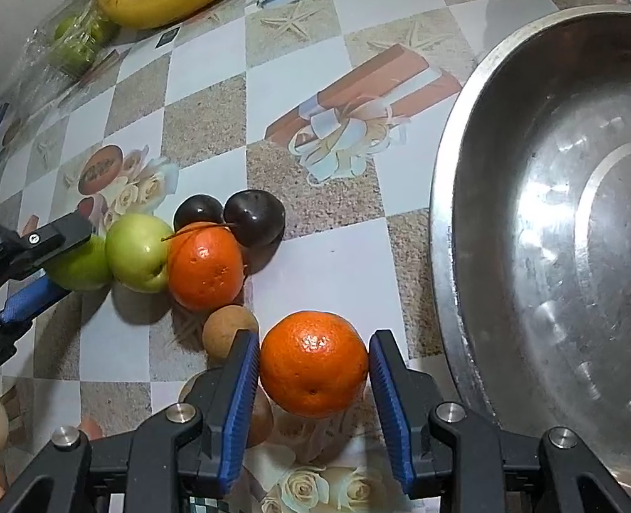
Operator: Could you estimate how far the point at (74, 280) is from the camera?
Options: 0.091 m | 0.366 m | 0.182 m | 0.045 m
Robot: 0.182 m
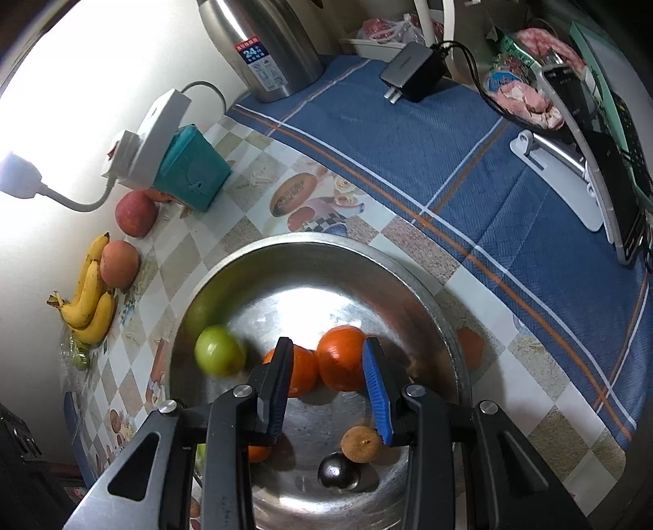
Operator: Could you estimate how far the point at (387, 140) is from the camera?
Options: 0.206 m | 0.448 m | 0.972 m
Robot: 0.206 m
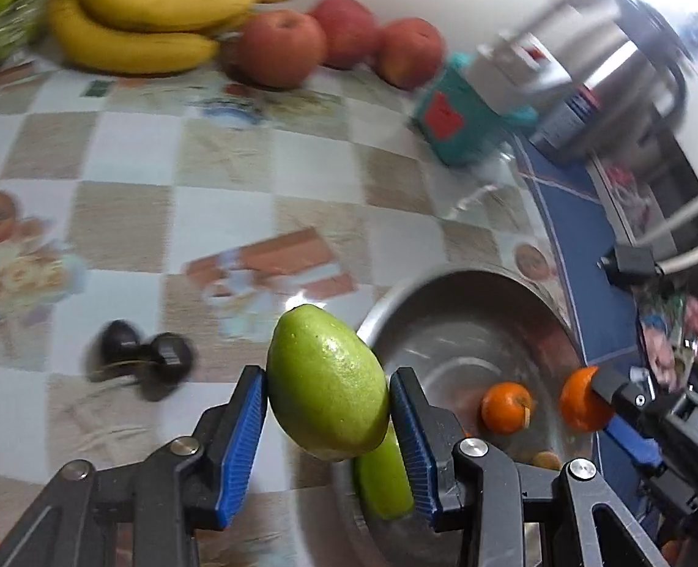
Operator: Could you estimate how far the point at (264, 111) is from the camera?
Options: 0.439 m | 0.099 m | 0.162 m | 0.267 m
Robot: 0.267 m
